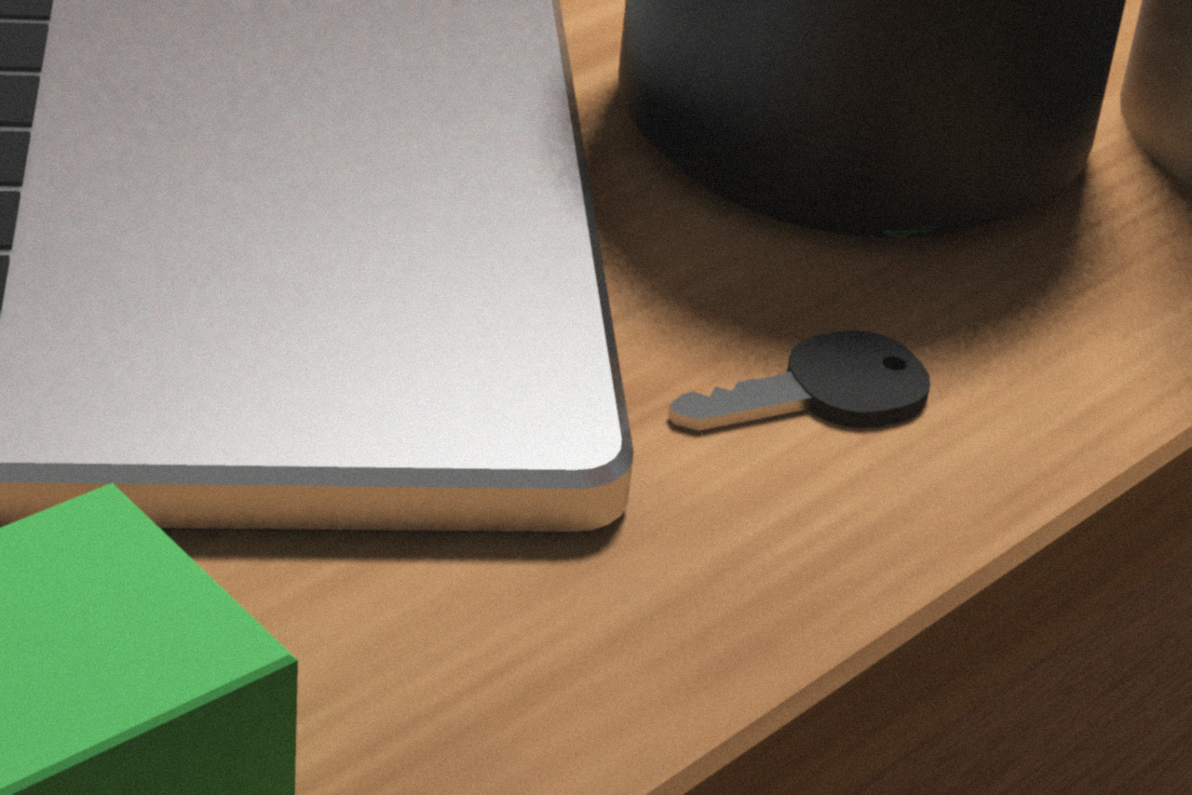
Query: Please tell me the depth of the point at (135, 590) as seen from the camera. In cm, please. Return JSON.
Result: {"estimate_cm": 32.5}
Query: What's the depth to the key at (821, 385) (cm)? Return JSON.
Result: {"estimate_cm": 41.5}
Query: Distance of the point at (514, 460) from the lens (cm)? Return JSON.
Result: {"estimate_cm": 37.8}
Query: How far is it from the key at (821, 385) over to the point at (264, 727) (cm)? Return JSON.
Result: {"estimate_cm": 12.9}
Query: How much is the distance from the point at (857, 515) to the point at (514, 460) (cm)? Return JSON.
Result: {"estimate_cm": 5.4}
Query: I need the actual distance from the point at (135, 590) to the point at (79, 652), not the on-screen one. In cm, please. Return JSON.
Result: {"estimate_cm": 1.3}
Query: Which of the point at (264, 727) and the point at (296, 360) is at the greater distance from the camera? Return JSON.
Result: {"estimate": "point at (296, 360)"}
